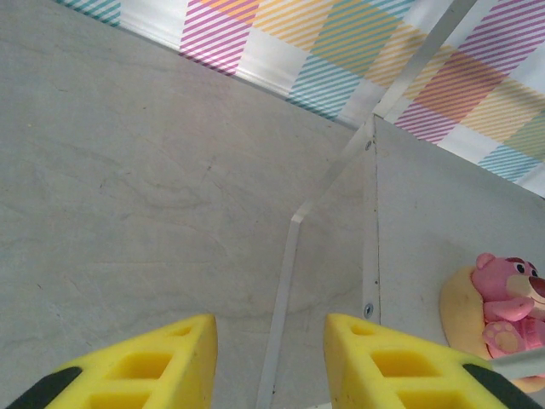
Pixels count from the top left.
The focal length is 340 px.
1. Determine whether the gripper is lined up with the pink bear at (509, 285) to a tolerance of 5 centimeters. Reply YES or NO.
NO
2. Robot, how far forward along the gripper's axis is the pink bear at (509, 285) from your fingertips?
54 millimeters
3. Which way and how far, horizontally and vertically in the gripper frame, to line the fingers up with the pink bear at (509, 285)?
112 millimeters to the right / 29 millimeters down
